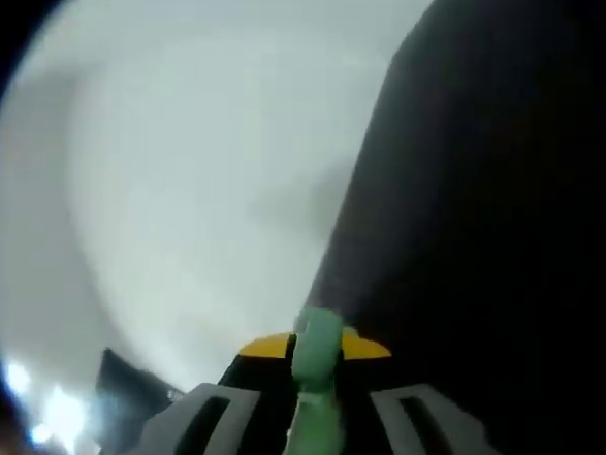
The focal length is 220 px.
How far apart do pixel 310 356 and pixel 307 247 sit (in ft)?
1.969

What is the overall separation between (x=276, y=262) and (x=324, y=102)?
0.509 meters

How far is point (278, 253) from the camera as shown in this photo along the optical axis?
0.695 meters

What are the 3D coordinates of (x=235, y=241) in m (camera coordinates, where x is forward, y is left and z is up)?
(0.695, 0.221, -0.047)

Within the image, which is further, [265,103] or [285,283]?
[285,283]

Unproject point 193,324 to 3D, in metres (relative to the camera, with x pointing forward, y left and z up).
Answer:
(0.955, 0.576, -0.500)

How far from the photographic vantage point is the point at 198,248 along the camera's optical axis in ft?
2.384

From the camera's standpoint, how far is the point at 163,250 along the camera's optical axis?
0.758 m

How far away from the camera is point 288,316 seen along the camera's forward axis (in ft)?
2.712

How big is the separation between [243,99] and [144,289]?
3.392 feet

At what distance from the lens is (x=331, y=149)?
53.7 cm

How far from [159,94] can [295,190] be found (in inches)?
22.35

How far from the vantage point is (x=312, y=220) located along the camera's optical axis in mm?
632

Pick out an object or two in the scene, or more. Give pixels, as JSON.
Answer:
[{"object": "pale green broom handle", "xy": [316, 400]}]

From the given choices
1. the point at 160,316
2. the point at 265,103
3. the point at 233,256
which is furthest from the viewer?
the point at 160,316

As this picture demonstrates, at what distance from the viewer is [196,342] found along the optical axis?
1038 mm

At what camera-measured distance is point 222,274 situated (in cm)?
76.9

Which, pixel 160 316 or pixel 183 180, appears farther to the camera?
pixel 160 316
